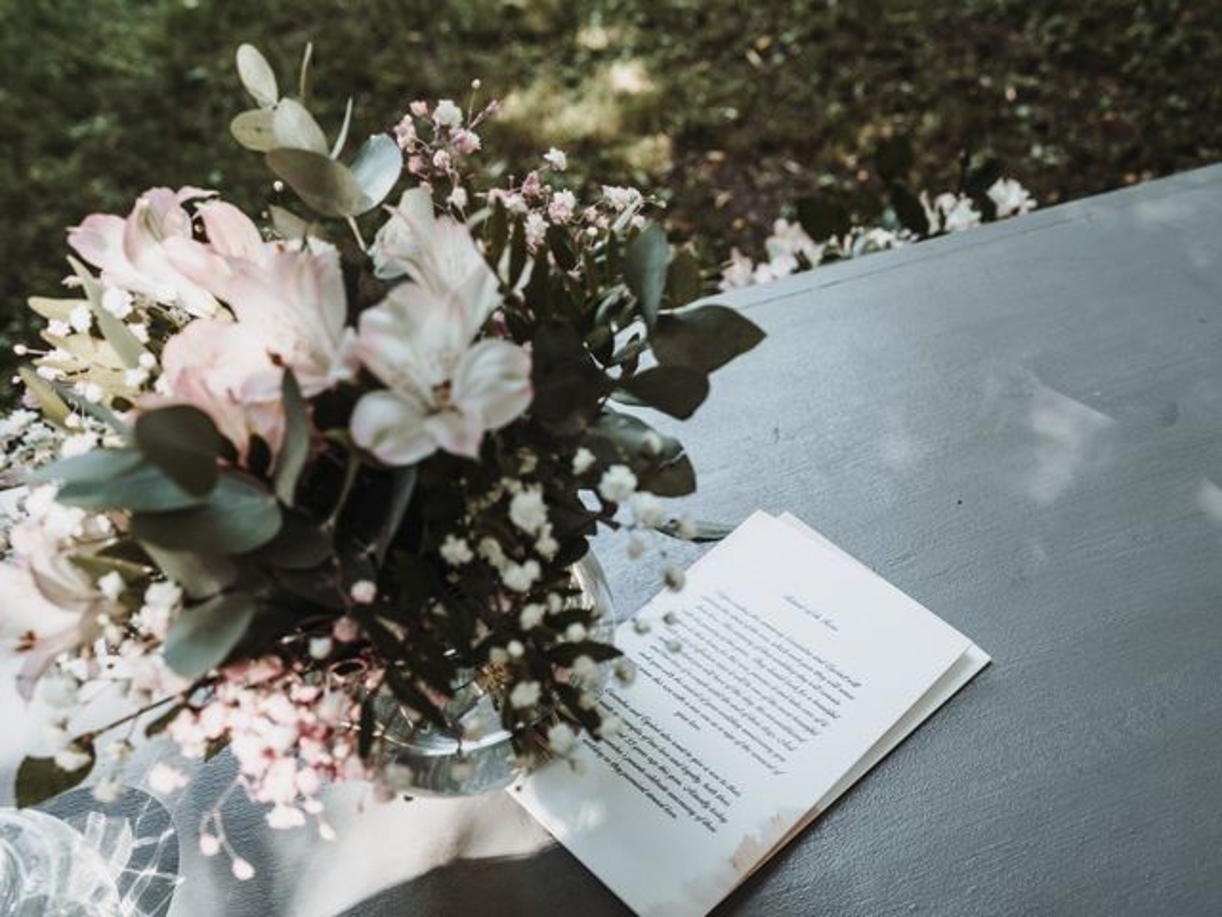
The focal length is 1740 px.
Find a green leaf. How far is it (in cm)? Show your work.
Location: (126, 490)
Edge pixels: (46, 472), (201, 499)
Size in pixels = √((201 − 46)² + (499 − 472)²) = 157 px
Actual size ≈ 5.2 cm
Depth = focal length × actual size ÷ size in pixels = 1740 × 5.2 ÷ 157 = 57.6 cm
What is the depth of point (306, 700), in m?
0.635
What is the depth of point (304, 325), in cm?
60.2
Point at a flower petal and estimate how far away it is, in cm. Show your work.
Location: (493, 383)
Edge pixels: (484, 426), (503, 341)
Size in pixels = √((503 − 484)² + (426 − 341)²) = 87 px
Actual size ≈ 2.9 cm
Depth = focal length × actual size ÷ size in pixels = 1740 × 2.9 ÷ 87 = 58.0 cm
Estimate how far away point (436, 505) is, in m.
0.617
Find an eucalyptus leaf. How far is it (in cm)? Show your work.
Location: (216, 520)
Edge pixels: (132, 533), (279, 509)
Size in pixels = √((279 − 132)² + (533 − 509)²) = 149 px
Actual size ≈ 5.0 cm
Depth = focal length × actual size ÷ size in pixels = 1740 × 5.0 ÷ 149 = 58.4 cm
